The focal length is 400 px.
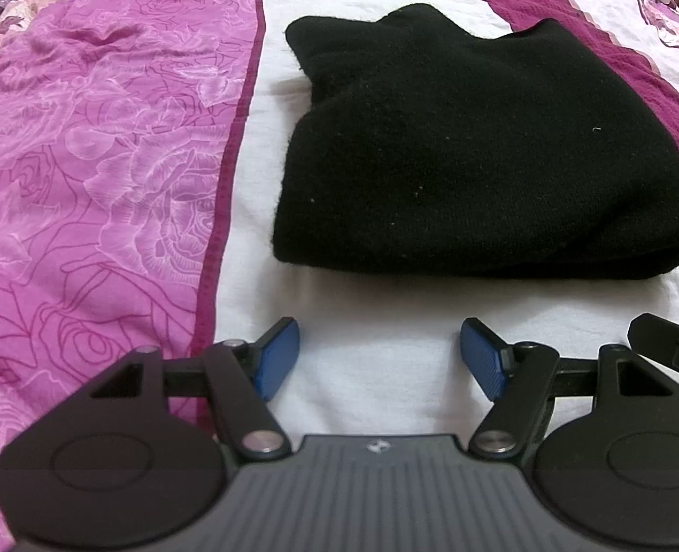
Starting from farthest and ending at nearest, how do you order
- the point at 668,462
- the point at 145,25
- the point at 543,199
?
the point at 145,25, the point at 543,199, the point at 668,462

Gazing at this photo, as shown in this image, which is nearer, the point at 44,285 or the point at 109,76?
the point at 44,285

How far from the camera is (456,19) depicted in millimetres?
362

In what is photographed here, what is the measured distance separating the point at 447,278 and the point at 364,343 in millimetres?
49

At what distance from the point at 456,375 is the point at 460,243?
0.177 ft

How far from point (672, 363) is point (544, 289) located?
0.246 feet

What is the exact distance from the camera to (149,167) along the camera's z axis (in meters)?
0.202

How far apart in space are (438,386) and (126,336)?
0.129 m

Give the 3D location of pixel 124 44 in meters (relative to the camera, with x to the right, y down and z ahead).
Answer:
(-0.224, -0.220, 0.305)

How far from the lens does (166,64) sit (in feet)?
0.911

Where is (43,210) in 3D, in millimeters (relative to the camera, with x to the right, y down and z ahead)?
(-180, -32, 188)

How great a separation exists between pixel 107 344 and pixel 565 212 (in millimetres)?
198

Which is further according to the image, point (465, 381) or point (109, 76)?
point (109, 76)

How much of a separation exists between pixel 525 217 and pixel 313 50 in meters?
0.149

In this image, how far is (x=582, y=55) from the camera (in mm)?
203

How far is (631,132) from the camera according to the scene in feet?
0.524

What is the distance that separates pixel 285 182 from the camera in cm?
13.7

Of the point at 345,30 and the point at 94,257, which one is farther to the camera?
the point at 345,30

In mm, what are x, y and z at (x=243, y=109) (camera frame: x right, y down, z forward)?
(-65, -107, 239)

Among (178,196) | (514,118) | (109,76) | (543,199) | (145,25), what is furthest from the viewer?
(145,25)

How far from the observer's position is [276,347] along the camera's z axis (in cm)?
12.5

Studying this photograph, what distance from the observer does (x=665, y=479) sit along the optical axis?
0.040 meters

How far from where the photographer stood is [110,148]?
0.674 ft
